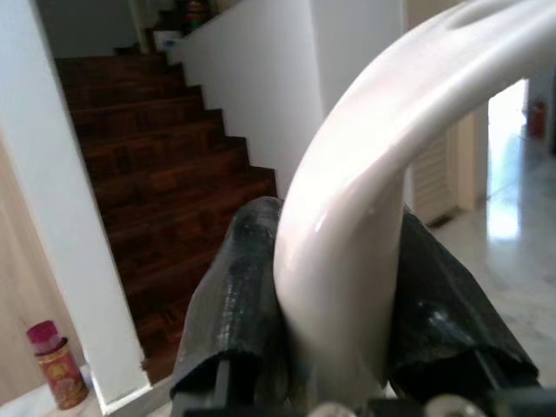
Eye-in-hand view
| deeper of the spot at (46, 176) and the spot at (284, 324) | The spot at (46, 176). |
| the spot at (529, 29) range from camera | 0.059 metres. |
| the spot at (129, 396) distance to camera | 1.038 metres. |
| the spot at (87, 276) camera depth | 0.911 metres. |
| the spot at (284, 324) ↔ the spot at (30, 91) distance | 0.994 metres. |
